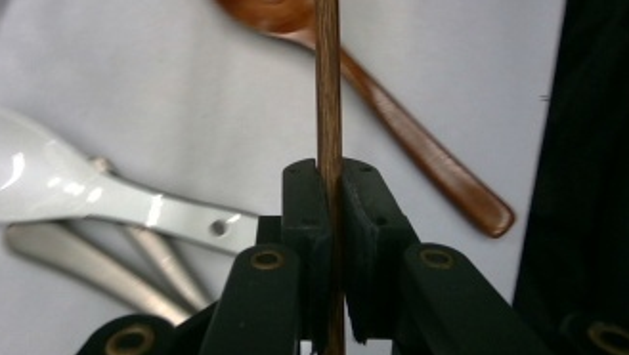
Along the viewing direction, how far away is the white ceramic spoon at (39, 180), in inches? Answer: About 6.0 in
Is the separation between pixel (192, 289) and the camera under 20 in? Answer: Yes
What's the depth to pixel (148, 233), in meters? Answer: About 0.160 m
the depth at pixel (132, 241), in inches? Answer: About 6.3 in
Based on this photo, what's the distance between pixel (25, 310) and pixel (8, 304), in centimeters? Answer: About 0.7 cm
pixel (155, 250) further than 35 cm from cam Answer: No
